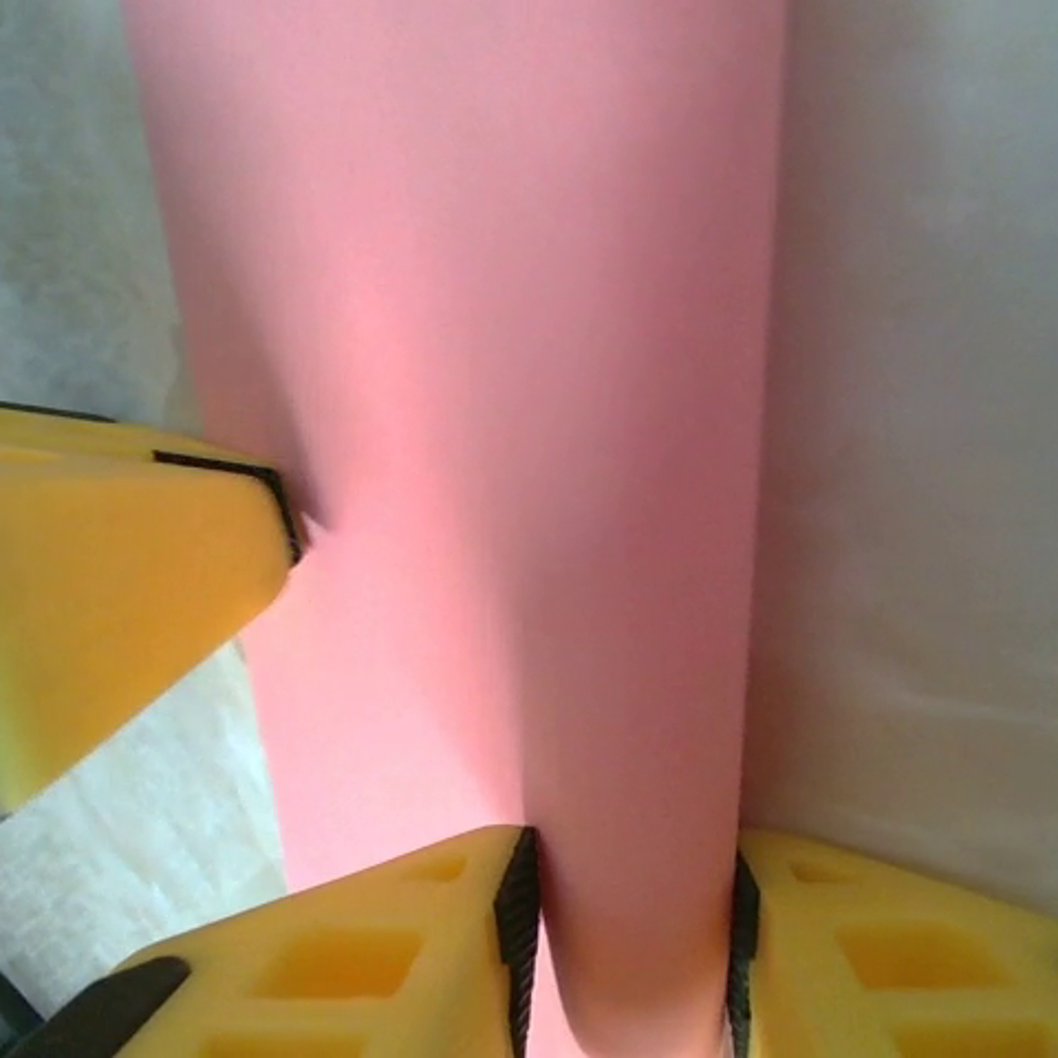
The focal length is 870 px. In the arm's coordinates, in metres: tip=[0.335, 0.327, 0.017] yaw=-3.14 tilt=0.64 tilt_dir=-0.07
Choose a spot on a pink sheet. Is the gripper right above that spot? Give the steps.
Pink sheet: at (472, 230)
Spot straight below the gripper: (632, 866)
Error right in the picture ≈ -0.020 m
Error up in the picture ≈ 0.064 m
Picture right, in the arm's axes = (cos(yaw), sin(yaw)) = (cos(-3.14), sin(-3.14)) = (-1.000, -0.002)
Picture up, in the arm's axes = (-sin(yaw), cos(yaw)) = (0.002, -1.000)
Move = error right × picture right + error up × picture up = -0.020 × (-1.000, -0.002) + 0.064 × (0.002, -1.000) = (0.020, -0.064) m
Goal = tip + move = (0.335, 0.327) + (0.020, -0.064) = (0.355, 0.263) m
Length of the move = √(0.020² + (-0.064)²) = 0.067 m
Lined up (within 0.02 m)? 0.067 ≥ 0.02, so no
